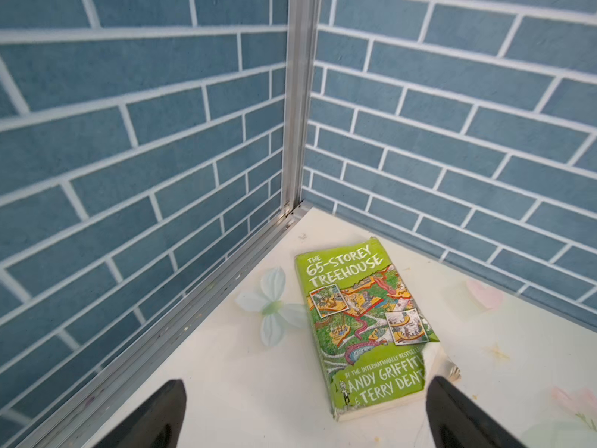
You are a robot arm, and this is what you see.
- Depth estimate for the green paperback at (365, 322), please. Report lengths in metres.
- 0.290 metres.
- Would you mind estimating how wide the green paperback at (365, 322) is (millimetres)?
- 129 millimetres.
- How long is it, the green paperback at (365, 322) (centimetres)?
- 19.4 centimetres.
